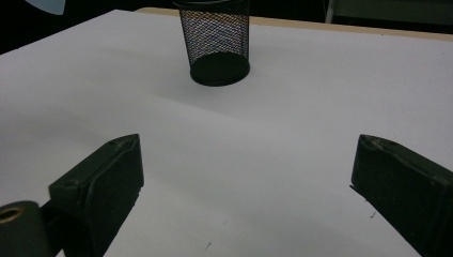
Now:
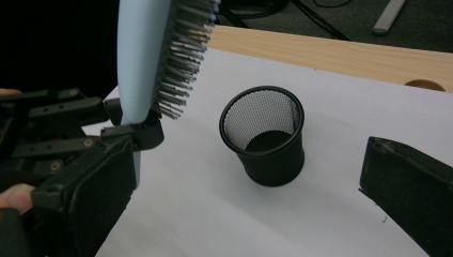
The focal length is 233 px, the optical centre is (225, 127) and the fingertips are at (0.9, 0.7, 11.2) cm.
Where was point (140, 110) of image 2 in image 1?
out of view
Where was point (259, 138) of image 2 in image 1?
[210, 58]
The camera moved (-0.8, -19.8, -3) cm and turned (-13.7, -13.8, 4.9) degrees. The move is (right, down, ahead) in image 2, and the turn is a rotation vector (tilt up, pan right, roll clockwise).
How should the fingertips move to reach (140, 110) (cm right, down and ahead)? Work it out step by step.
Match in image 1: out of view, so can't triangulate
Depth ≈ 13.0 cm
Right of the camera = (x − centre x) × depth ÷ focal length = (140 − 225) × 13.0 ÷ 233 = -4.7 cm
Down from the camera = (y − centre y) × depth ÷ focal length = (110 − 127) × 13.0 ÷ 233 = -0.9 cm
From the fingertips = (right, down, depth) − fingertips = (-4.7, -0.9, 13.0) − (0.9, 0.7, 11.2) = (-5.6, -1.6, 1.8) cm
Is that point where the fingertips would close? no
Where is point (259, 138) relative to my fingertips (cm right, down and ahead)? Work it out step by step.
Match in image 1: (210, 58)
Lens distortion: small
Corrected for the turn = (210, 58) rotated by (13.7, 13.8, -4.9) degrees = (259, -11)
Disparity in y = -11 − 138 = -149 px
Pixels from centre = -11 − 127 = -138 px
Depth = (focal length × move down − pixels from centre × move ahead) ÷ disparity = (233 × (-19.8) − (-138) × (-3)) ÷ (-149) = (-4613.4 − 414) ÷ (-149) = -5027.4 ÷ (-149) = 33.7 cm
Right of the camera = (x − centre x) × depth ÷ focal length = (259 − 225) × 33.7 ÷ 233 = 4.9 cm
Down from the camera = (y − centre y) × depth ÷ focal length = (138 − 127) × 33.7 ÷ 233 = 1.6 cm
From the fingertips = (right, down, depth) − fingertips = (4.9, 1.6, 33.7) − (0.9, 0.7, 11.2) = (4.0, 0.9, 22.5) cm
Is that point where the fingertips would close? no
